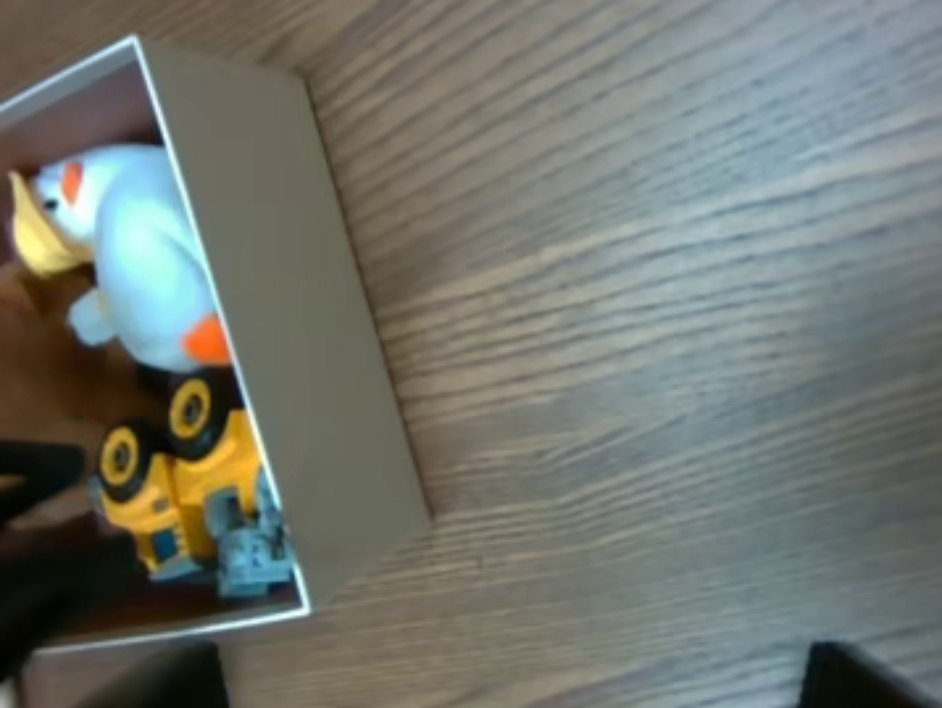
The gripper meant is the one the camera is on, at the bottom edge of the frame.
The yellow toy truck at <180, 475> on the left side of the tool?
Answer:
yes
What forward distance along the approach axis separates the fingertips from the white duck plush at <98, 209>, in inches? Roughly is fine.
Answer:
10
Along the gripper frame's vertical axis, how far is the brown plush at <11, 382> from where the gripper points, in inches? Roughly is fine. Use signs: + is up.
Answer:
-3
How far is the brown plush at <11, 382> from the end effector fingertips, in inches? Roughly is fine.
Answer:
12
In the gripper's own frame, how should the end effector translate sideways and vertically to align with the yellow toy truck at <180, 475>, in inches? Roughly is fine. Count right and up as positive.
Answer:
[-5, -4]
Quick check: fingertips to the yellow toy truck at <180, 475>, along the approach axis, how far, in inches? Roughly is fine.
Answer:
8
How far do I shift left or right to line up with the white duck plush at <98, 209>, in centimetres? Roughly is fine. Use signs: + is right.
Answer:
-15
